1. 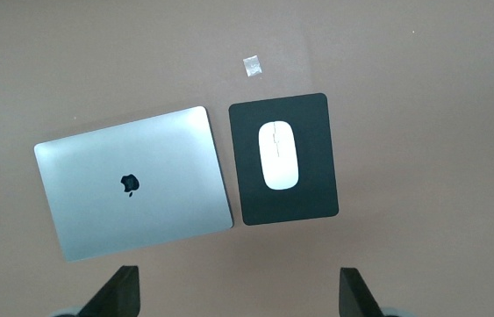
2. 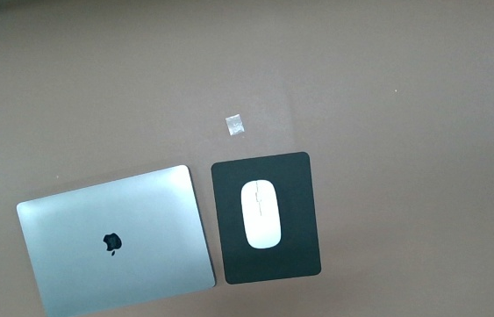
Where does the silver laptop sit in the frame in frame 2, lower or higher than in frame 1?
lower
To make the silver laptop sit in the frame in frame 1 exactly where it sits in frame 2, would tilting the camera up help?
yes
